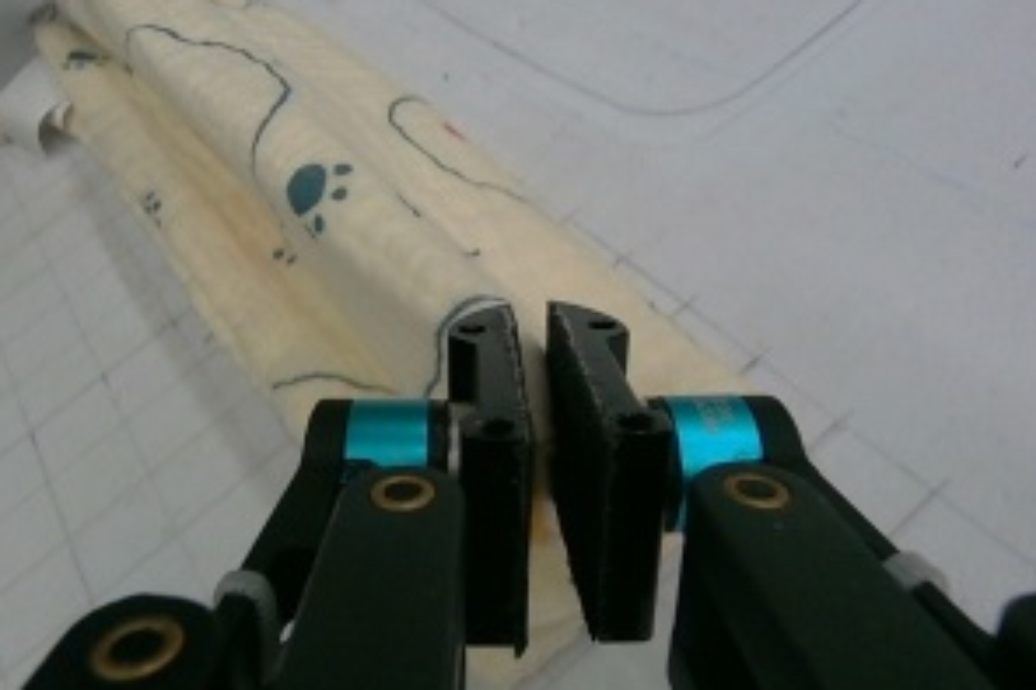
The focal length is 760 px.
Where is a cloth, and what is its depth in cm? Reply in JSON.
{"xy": [344, 229], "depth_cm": 12.9}
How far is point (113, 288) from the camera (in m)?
0.226
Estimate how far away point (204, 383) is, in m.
0.194
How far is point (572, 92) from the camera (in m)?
0.210
